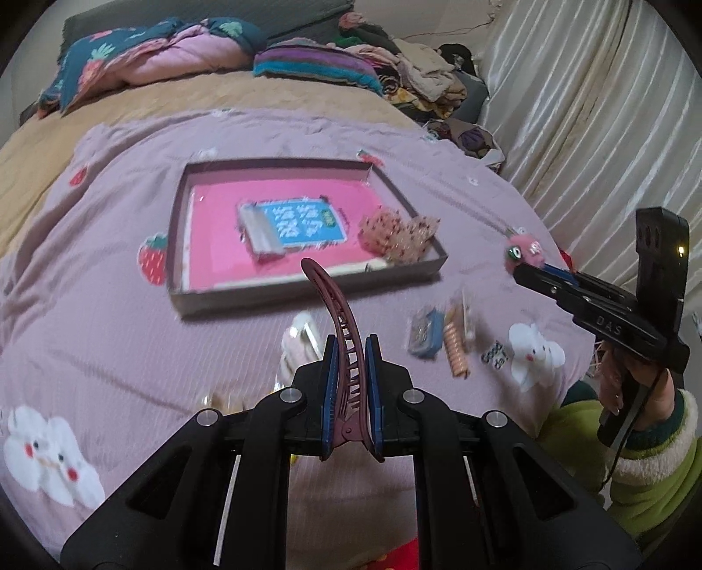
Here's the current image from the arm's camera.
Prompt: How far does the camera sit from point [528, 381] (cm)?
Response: About 27.7 centimetres.

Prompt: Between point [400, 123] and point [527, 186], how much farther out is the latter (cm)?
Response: It's 53.9 centimetres deeper.

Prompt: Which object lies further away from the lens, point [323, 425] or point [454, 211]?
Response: I think point [454, 211].

